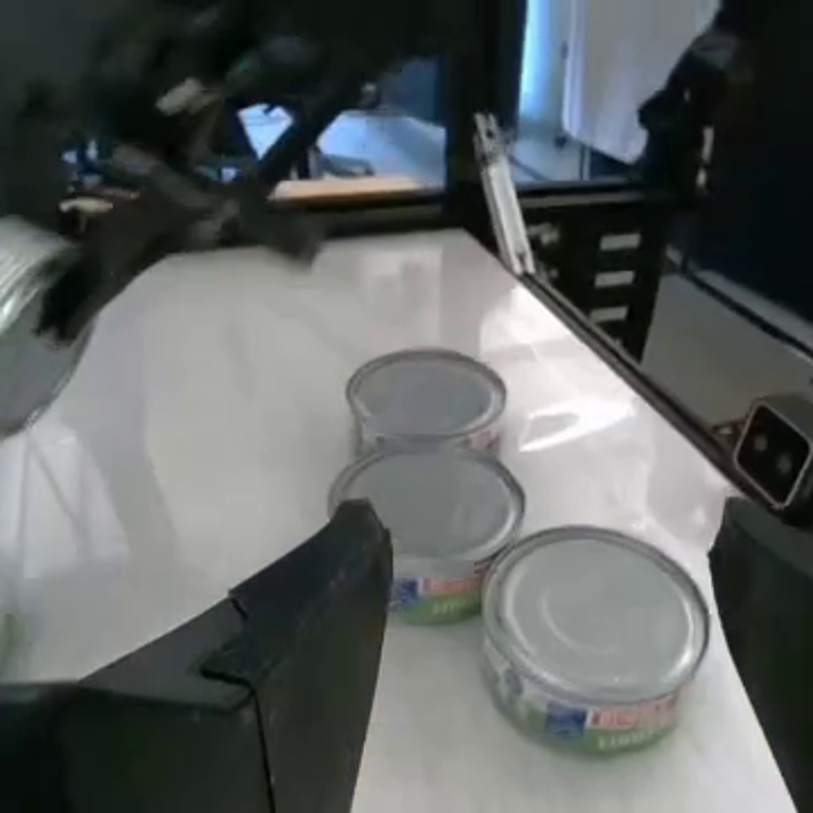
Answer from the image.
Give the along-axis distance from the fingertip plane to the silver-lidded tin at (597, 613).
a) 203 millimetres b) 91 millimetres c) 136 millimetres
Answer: c
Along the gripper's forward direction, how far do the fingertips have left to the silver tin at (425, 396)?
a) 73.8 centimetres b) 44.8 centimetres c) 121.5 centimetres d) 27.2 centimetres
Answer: d
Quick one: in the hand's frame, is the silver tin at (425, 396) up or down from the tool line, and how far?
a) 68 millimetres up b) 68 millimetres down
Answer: b
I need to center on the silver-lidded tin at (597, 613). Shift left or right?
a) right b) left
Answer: a
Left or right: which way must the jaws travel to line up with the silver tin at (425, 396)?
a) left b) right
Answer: a
